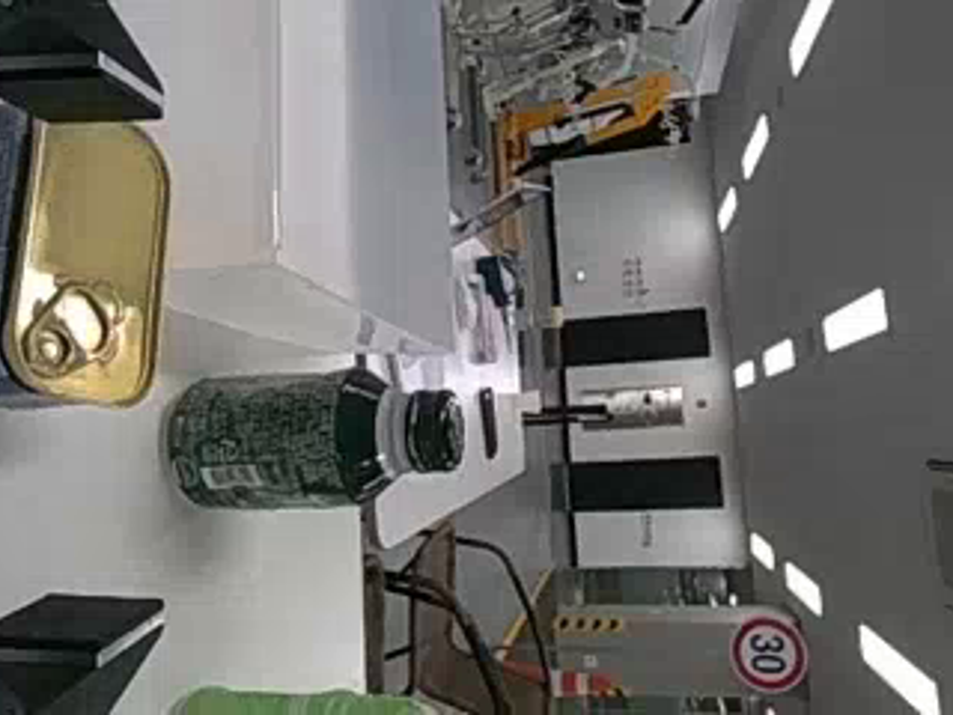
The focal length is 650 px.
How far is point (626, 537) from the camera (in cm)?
774.2
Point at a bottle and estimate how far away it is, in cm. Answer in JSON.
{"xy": [284, 439], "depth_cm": 28.1}
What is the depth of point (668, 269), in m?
7.395
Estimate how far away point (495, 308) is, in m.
1.588
